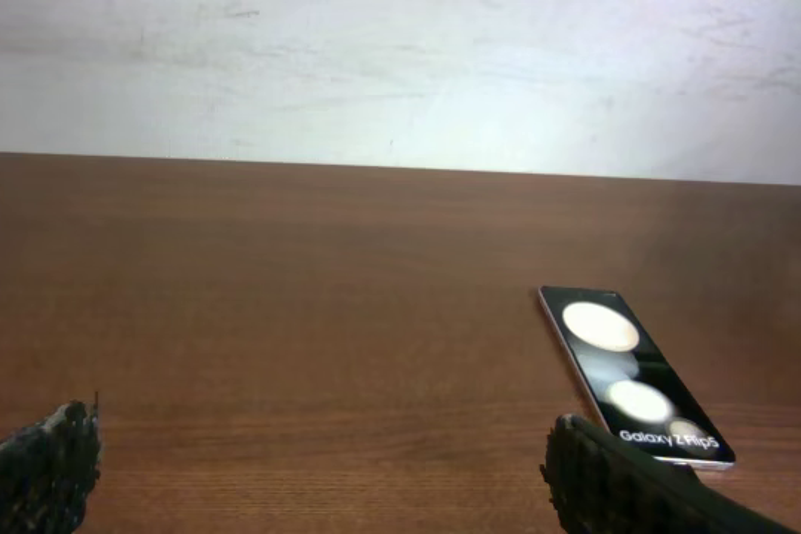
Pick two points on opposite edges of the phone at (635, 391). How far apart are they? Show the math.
Real size ~ 16.6 cm
Edges: (560, 288), (687, 463)
Size in pixels = sqrt((687 - 560)**2 + (463 - 288)**2) = 216 px
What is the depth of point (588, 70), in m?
0.57
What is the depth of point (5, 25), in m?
0.51
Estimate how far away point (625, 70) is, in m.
0.57
